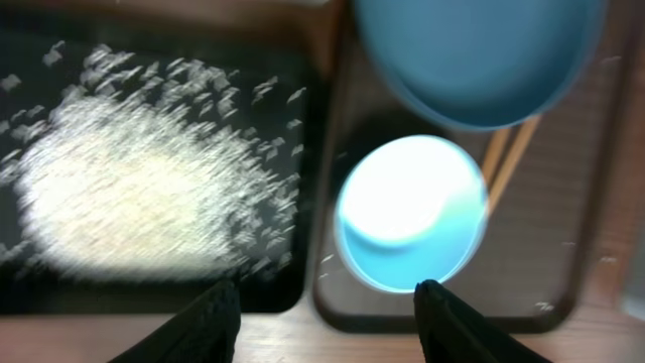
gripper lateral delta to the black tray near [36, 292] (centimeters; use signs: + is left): 20
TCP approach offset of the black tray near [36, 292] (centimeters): 10
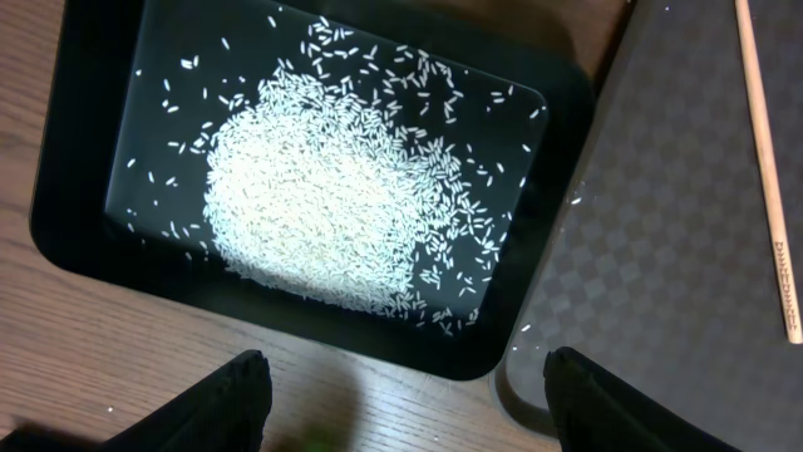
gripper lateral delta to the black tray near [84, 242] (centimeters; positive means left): 19
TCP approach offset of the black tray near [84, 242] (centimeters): 14
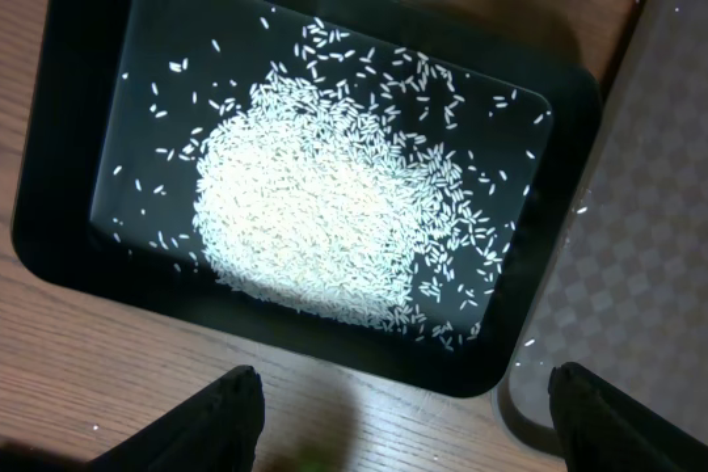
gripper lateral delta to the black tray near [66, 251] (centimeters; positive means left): 19
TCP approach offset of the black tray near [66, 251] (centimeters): 14
